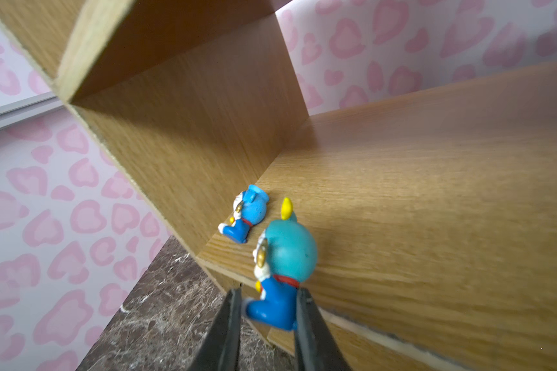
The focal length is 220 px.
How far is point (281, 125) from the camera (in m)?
0.299
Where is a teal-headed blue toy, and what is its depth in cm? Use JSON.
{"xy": [287, 252], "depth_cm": 10.2}
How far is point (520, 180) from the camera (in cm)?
12.3
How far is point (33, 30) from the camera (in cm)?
12.3
